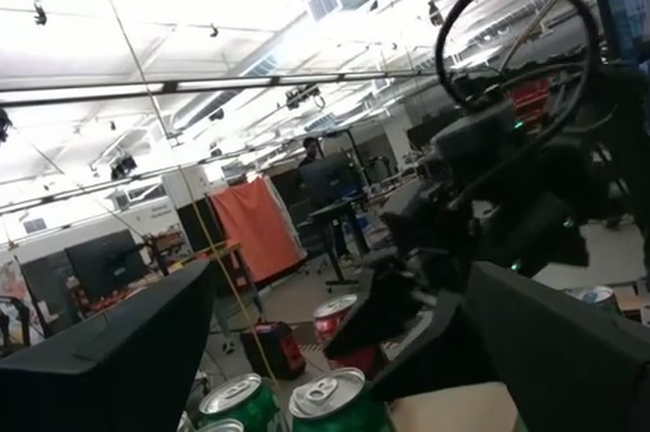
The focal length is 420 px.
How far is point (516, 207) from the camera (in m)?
0.30
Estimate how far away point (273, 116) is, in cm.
511.6
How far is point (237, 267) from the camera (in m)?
4.70
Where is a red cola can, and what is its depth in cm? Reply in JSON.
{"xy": [371, 362], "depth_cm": 43.6}
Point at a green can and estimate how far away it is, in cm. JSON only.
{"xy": [241, 400], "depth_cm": 32.2}
